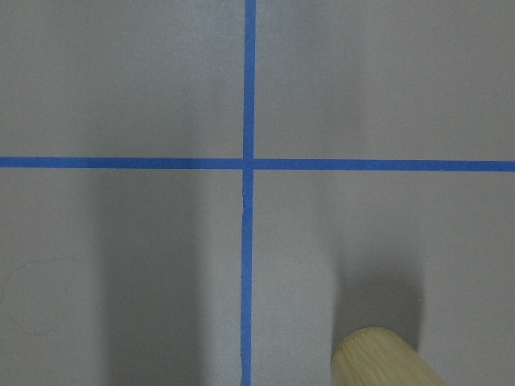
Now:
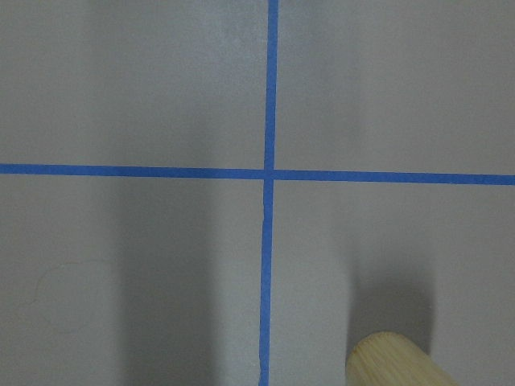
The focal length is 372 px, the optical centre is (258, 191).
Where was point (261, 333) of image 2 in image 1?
[242, 330]
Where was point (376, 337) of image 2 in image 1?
[362, 333]
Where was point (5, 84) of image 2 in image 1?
out of view
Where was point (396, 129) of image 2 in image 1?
[383, 114]
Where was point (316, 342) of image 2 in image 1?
[300, 339]
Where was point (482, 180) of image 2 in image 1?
[474, 167]
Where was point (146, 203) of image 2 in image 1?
[117, 195]
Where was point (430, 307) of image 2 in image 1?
[419, 301]
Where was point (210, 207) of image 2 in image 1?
[186, 199]
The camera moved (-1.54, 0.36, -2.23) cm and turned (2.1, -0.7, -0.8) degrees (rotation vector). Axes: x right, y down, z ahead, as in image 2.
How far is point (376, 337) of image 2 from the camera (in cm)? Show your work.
Same point in image 1: (362, 333)
Lens distortion: small
Without the rotation = (362, 333) rotated by (-2.1, 0.7, 0.8) degrees = (366, 351)
Disparity in y = 351 - 337 = 14 px
Pixels from centre = 351 - 191 = 160 px
Depth = (focal length · move down - pixels from centre · move ahead) / disparity = (372 · 0.36 - 160 · (-2.23)) / 14 = (133.92 - (-356.8)) / 14 = 490.72 / 14 = 35.1 cm
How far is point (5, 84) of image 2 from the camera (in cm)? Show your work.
Same point in image 1: out of view, so can't triangulate
Estimated depth ≈ 37.2 cm
